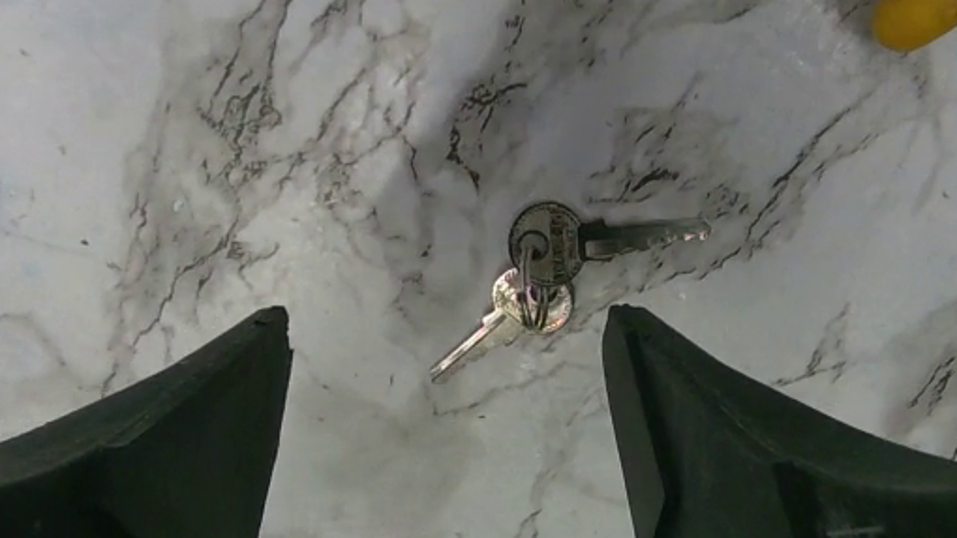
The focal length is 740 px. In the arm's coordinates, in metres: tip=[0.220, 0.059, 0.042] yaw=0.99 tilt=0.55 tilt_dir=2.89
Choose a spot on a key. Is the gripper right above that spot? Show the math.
Key: pixel (560, 244)
Spot straight below the gripper: (480, 272)
Error right in the image ≈ 0.018 m
Error up in the image ≈ 0.008 m
Image right, in the arm's axes = (cos(yaw), sin(yaw)) = (cos(0.99), sin(0.99)) = (0.549, 0.836)
Image up, in the arm's axes = (-sin(yaw), cos(yaw)) = (-0.836, 0.549)
Move = error right × image right + error up × image up = 0.018 × (0.549, 0.836) + 0.008 × (-0.836, 0.549) = (0.003, 0.019) m
New position = tip + move = (0.220, 0.059) + (0.003, 0.019) = (0.223, 0.078) m
Distance to move = √(0.003² + 0.019²) = 0.019 m
Lined up (within 0.02 m)? 0.019 < 0.02, so yes
